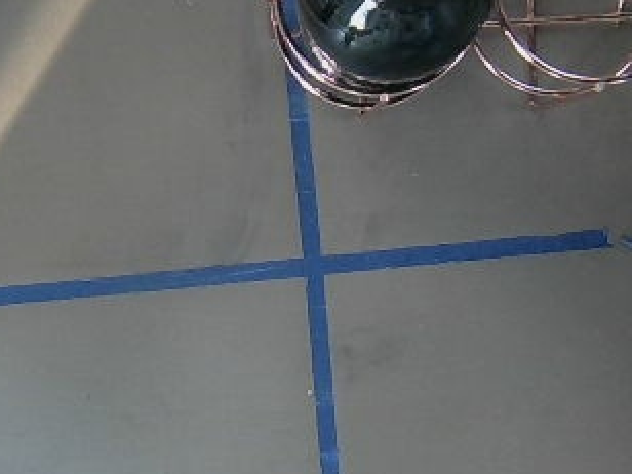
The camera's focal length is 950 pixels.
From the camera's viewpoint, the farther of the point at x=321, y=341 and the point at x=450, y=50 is the point at x=321, y=341.
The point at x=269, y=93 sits 49.6cm from the camera.
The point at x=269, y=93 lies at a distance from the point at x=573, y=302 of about 19.2cm.
